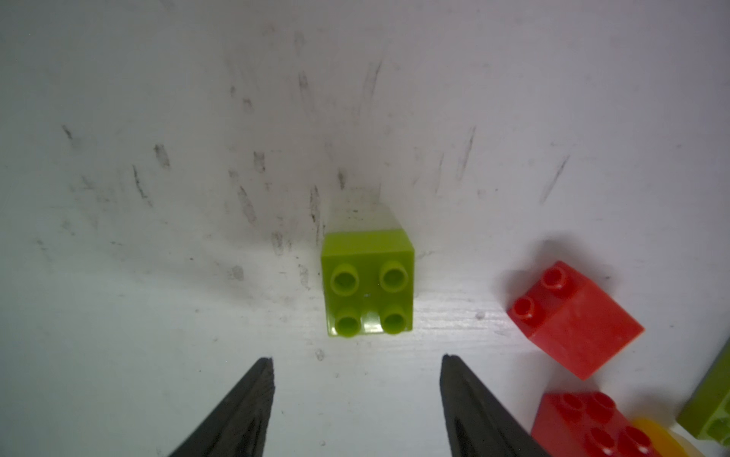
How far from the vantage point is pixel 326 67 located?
85 millimetres

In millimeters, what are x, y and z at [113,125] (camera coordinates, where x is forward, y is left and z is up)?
(88, 85, 32)

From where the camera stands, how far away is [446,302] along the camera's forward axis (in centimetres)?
11.5

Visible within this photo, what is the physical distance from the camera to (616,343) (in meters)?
0.11

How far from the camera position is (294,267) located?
10.7 centimetres

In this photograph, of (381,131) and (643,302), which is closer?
(381,131)

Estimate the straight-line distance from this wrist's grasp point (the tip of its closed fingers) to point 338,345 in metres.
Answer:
0.03

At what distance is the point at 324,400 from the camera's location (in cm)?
13.1

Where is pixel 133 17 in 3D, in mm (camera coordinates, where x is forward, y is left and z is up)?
(79, 70, 60)

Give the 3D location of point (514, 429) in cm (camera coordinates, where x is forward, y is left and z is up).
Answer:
(6.2, -3.7, -4.6)

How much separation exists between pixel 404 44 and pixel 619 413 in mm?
187

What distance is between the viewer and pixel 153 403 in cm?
12.8

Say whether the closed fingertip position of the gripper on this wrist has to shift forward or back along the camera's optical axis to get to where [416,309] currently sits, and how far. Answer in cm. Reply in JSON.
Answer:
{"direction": "forward", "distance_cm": 2.1}

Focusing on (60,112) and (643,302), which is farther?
(643,302)

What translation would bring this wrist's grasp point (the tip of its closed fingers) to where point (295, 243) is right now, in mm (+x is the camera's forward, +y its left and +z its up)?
(10, 25, 44)

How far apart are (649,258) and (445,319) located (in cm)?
9.1

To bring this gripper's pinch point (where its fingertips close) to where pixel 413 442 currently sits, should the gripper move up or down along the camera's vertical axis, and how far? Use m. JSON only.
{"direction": "down", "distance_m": 0.062}

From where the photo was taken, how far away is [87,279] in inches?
4.15

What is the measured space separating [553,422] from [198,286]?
0.588ft

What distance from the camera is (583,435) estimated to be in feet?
0.38

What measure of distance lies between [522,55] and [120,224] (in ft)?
0.51

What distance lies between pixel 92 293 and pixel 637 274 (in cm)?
23.6

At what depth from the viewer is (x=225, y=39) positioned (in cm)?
8.1

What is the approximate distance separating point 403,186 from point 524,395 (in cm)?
12.5
